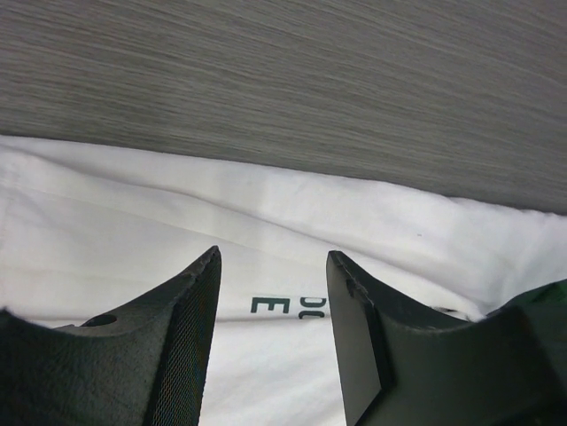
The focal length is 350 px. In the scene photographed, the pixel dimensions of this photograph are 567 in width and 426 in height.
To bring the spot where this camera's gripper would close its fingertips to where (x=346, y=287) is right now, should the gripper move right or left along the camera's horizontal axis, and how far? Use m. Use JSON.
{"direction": "right", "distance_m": 0.023}

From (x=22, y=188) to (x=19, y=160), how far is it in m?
0.02

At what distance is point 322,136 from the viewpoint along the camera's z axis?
26.6cm

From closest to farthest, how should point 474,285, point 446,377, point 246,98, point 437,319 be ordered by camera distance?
point 446,377 < point 437,319 < point 246,98 < point 474,285

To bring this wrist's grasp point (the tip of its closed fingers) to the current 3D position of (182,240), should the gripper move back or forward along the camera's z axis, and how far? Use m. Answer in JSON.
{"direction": "forward", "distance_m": 0.082}

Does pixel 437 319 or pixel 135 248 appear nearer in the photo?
pixel 437 319

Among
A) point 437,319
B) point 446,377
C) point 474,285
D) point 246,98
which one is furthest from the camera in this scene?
point 474,285

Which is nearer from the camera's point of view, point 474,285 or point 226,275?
point 226,275

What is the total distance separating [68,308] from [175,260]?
69 mm

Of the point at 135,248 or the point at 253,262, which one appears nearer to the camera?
the point at 135,248

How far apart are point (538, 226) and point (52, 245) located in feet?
1.31

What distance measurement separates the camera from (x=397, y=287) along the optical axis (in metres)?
0.29

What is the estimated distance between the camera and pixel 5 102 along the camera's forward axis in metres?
0.20

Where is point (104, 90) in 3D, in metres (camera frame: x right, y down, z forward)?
(-0.111, -0.077, 0.213)

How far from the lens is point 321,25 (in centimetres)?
26.0

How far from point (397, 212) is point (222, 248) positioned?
148 mm

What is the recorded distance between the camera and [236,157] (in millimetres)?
245

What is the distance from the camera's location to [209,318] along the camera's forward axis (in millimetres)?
118

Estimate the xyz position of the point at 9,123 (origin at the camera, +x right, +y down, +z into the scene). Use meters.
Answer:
(-0.158, -0.052, 0.198)

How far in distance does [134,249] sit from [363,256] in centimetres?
17.1

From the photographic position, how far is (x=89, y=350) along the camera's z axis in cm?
4.5

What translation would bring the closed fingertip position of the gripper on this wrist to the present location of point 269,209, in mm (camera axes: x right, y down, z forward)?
(-7, -22, 99)

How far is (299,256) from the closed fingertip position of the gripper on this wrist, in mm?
118

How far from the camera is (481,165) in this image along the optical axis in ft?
1.06

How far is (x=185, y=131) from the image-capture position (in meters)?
0.23

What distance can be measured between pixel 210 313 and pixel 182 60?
0.18 m

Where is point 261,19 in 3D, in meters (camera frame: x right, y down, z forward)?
(-0.016, -0.138, 0.244)
